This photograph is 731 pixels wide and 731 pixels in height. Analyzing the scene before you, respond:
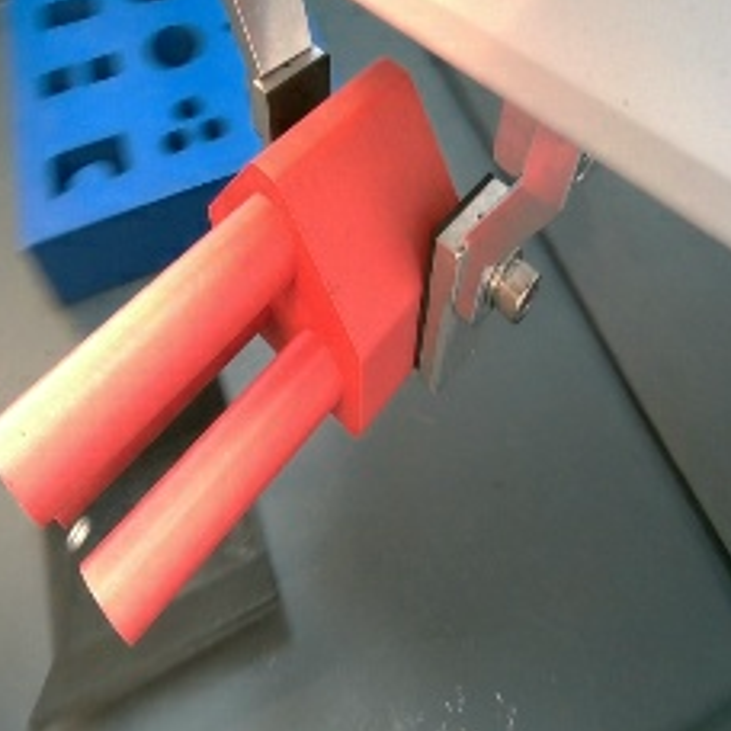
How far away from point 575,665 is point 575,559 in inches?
1.75

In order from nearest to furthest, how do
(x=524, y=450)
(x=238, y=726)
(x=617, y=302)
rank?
(x=238, y=726) → (x=524, y=450) → (x=617, y=302)

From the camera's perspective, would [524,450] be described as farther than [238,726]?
Yes

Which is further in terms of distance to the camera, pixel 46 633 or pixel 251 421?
pixel 46 633

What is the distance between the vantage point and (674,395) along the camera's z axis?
0.318 meters

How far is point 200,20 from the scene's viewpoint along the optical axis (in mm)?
399

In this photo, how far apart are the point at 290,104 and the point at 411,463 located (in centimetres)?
20.7

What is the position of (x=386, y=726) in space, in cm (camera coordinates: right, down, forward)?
(1.1, 14.1, 25.8)

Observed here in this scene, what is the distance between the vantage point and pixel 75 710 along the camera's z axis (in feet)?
0.725

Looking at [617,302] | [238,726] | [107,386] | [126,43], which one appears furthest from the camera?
[126,43]

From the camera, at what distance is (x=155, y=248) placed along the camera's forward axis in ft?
1.139

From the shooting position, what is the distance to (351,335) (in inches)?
4.32

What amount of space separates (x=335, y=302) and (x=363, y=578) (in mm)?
205

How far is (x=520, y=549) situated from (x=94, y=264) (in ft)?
1.018

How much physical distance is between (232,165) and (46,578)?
0.222m

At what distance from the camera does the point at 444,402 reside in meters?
0.332

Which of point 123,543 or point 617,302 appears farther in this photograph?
point 617,302

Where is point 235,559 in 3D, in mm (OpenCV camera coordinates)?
(-74, 83, 279)

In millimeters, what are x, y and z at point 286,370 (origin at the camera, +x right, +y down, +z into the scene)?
(-18, 1, 116)

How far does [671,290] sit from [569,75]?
0.305 metres

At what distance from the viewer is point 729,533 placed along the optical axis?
0.968ft

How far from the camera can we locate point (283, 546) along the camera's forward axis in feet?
0.953

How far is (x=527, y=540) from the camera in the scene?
300mm
